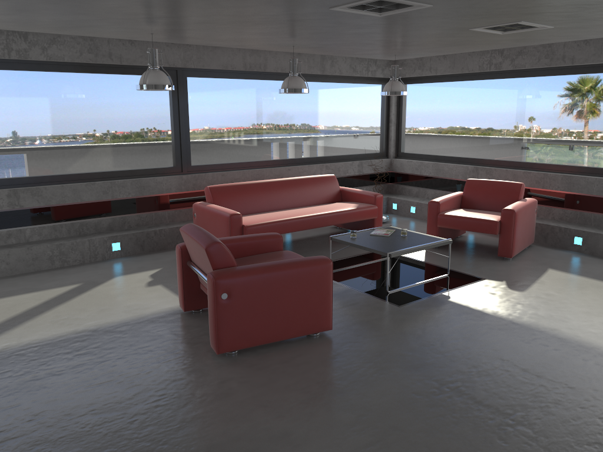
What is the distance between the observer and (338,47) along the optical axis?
21.7ft

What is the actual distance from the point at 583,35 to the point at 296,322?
4.37m

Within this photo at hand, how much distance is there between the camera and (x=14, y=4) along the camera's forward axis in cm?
388

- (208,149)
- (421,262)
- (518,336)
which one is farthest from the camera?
(208,149)

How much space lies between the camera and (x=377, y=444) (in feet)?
9.73

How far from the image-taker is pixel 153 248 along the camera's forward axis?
23.3 feet

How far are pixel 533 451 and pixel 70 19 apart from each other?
4.77 m

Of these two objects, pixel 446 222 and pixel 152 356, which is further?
pixel 446 222

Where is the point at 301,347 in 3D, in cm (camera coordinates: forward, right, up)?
(419, 0, -98)

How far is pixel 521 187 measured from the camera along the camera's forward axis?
7.16 metres

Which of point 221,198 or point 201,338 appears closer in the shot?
point 201,338

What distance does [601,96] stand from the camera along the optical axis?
23.1ft

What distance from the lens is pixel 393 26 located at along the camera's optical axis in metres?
4.95

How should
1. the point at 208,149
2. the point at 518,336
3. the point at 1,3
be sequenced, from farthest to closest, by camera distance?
the point at 208,149
the point at 518,336
the point at 1,3

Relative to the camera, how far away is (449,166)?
8.96 metres

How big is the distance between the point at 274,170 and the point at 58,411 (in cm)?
563

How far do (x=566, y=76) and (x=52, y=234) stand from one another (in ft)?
23.9

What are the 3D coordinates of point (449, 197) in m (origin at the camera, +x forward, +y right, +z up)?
(7.31, 2.07, 0.40)

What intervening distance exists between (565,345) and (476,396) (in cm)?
123

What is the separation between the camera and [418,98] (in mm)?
9530

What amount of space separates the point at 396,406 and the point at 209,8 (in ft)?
10.6

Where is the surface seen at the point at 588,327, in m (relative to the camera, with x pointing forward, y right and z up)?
(4.56, 2.50, -0.89)

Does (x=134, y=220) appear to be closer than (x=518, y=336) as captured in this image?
No
